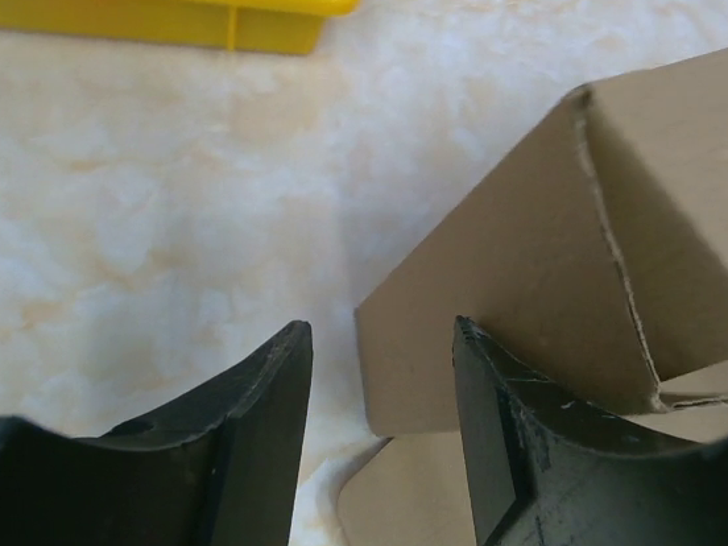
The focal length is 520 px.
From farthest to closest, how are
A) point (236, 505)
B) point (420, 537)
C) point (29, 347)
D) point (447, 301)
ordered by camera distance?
point (420, 537)
point (29, 347)
point (447, 301)
point (236, 505)

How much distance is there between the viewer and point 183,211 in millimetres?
255

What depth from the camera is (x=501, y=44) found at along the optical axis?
1.131 ft

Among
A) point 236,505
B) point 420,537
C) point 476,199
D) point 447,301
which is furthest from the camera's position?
point 420,537

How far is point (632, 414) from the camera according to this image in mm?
101

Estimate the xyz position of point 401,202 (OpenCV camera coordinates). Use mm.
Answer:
(21, -40, 290)

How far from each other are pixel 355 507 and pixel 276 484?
15.6 cm

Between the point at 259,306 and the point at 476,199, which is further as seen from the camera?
the point at 259,306

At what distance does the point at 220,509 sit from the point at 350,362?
0.191 meters

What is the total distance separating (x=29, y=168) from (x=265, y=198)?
10.8cm

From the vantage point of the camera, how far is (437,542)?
0.246 meters

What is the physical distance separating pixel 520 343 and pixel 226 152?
193mm

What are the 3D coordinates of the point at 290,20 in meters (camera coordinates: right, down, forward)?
(-0.037, -0.128, 0.260)

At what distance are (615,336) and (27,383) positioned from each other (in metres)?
0.226

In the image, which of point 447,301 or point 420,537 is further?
point 420,537

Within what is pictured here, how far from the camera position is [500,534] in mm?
88

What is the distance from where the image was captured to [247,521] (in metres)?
0.081

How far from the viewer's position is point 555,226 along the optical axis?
0.116 m

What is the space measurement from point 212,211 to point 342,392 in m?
0.110

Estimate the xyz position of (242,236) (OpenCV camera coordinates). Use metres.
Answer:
(-0.061, -0.018, 0.259)

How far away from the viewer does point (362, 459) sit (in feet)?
0.811

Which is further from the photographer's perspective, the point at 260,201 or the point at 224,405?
the point at 260,201

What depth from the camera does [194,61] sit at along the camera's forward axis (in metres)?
0.277
